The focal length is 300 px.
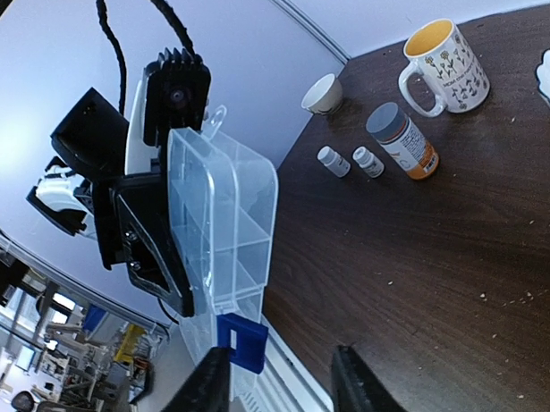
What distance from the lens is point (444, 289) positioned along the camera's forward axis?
0.923 ft

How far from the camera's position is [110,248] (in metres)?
0.183

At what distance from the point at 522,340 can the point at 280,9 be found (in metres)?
0.973

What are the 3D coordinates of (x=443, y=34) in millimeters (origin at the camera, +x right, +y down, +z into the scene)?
(238, -242, 336)

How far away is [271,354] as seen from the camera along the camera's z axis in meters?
0.438

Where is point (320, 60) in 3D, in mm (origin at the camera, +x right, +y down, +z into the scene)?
(145, -462, 881)

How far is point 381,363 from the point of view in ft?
0.955

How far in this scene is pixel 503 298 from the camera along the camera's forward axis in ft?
0.723

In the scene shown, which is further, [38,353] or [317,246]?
[38,353]

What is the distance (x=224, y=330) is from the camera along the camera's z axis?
0.102m

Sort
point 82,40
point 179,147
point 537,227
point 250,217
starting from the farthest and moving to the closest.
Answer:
point 82,40 > point 537,227 > point 179,147 > point 250,217

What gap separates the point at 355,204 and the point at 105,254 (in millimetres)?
389

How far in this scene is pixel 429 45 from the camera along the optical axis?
1.187 ft

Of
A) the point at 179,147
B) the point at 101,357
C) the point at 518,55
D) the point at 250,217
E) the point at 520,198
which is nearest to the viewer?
the point at 250,217

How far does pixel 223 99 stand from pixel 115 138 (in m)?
0.613

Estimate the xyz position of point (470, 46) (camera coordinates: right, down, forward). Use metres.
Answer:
(0.360, -0.291, 0.424)

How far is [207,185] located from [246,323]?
49 mm

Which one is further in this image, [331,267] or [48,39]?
[48,39]

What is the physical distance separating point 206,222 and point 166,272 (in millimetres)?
58

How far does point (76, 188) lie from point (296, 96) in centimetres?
70.4

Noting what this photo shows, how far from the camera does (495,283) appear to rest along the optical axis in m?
0.236

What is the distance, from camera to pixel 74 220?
449 millimetres

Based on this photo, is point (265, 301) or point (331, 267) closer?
point (331, 267)
